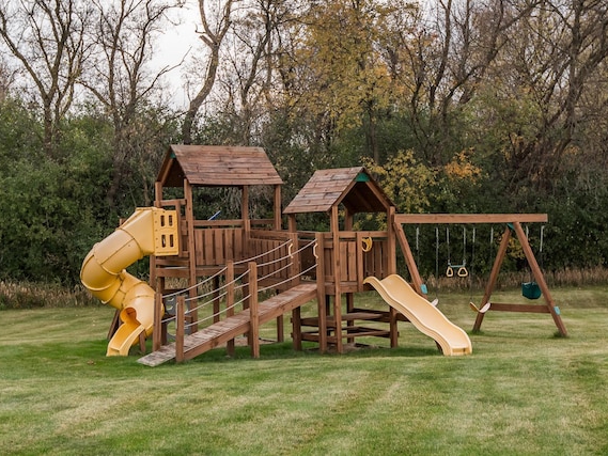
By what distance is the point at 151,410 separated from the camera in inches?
370

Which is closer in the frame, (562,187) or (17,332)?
(17,332)

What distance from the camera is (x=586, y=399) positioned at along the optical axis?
30.8ft

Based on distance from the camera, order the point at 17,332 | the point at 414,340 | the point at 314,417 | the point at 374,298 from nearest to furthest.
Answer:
the point at 314,417 → the point at 414,340 → the point at 17,332 → the point at 374,298

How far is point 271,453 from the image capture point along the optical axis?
774cm

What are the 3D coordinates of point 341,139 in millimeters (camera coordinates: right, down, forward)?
(1259, -2985, 30957)

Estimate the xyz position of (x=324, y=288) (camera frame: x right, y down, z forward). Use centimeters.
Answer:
(35, 104, 1564)

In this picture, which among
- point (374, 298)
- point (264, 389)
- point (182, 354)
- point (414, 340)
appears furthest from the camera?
point (374, 298)

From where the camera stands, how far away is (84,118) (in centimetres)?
3350

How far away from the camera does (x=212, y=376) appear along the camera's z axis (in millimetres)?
11725

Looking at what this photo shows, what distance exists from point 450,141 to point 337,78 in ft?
13.8

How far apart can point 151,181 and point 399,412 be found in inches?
891

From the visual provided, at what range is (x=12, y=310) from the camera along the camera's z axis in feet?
86.3

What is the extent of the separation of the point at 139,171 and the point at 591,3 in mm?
15006

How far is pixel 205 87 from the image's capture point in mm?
31617

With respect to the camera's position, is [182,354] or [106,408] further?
[182,354]

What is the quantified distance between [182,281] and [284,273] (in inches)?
465

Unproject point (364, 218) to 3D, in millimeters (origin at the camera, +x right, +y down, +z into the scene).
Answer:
(1950, -308, 29433)

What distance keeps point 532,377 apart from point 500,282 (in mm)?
18279

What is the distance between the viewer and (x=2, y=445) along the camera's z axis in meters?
8.16

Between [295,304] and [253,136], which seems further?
[253,136]

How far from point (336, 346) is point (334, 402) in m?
6.77

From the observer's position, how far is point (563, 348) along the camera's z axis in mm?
14806
